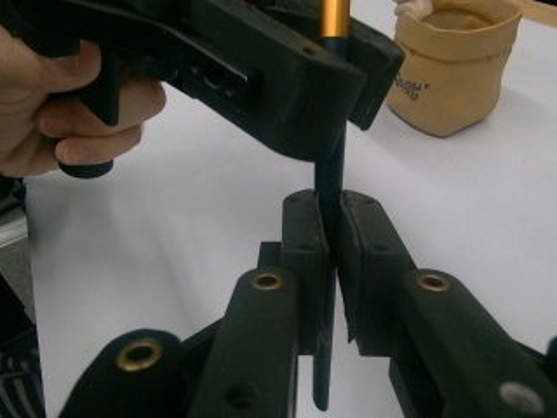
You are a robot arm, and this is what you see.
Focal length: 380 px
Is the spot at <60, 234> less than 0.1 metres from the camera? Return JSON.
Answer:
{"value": false}
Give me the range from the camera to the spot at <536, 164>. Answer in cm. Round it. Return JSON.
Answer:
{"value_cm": 24}
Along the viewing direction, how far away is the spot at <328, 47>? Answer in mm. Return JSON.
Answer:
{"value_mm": 83}
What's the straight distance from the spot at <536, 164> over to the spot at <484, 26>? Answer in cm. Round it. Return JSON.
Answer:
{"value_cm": 10}
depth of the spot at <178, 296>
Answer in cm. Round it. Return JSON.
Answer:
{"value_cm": 21}
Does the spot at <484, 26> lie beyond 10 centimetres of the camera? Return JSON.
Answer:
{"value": true}
